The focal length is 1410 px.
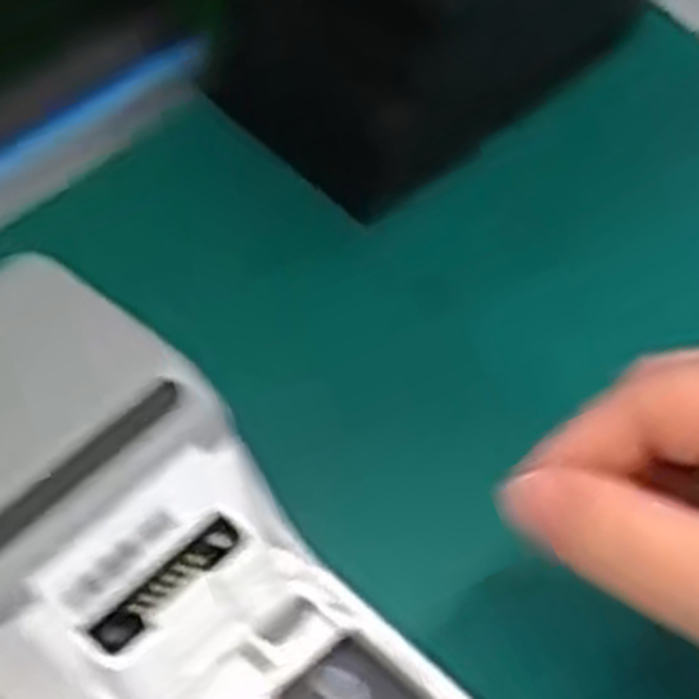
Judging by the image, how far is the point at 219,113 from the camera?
45.3cm

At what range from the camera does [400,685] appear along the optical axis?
1.109 ft

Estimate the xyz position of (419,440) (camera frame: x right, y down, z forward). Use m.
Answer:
(0.022, 0.029, 0.449)

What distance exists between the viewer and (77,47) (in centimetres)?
46.3

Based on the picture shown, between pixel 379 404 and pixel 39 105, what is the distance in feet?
0.478

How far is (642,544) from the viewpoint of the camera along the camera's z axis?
284mm

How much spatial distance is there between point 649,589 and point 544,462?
0.034 m

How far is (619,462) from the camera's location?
11.49 inches

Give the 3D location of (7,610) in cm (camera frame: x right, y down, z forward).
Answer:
(-7.3, 5.6, 29.6)

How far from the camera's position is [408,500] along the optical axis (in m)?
0.452

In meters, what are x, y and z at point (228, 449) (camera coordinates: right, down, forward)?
(-0.028, 0.023, 0.328)

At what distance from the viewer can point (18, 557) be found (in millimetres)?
298

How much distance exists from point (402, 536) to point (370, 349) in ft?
0.200

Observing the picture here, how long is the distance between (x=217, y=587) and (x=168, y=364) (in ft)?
0.172

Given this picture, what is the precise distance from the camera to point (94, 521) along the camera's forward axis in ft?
1.011

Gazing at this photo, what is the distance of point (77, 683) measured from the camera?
30.6 cm
